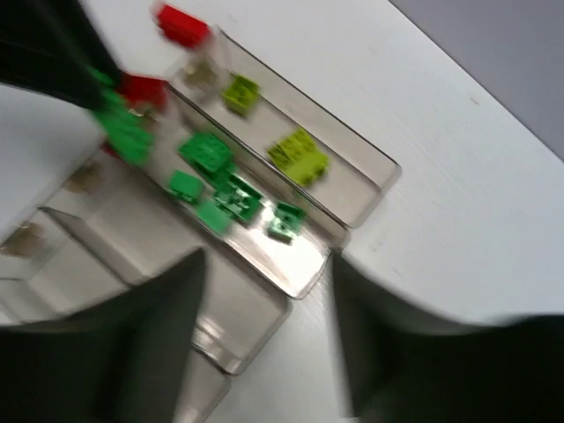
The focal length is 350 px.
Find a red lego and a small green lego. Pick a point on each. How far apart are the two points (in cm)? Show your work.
Red lego: at (181, 26), depth ≈ 37.8 cm
Small green lego: at (185, 185), depth ≈ 33.2 cm
Gap across the image ≈ 18.1 cm
Depth gap = 37.8 - 33.2 = 4.6 cm
Total distance = sqrt(gap across the image^2 + depth gap^2) = sqrt(18.1^2 + 4.6^2) = 18.7 cm
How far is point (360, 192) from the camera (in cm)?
37.2
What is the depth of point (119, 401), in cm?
7.1
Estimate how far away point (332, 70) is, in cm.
40.5
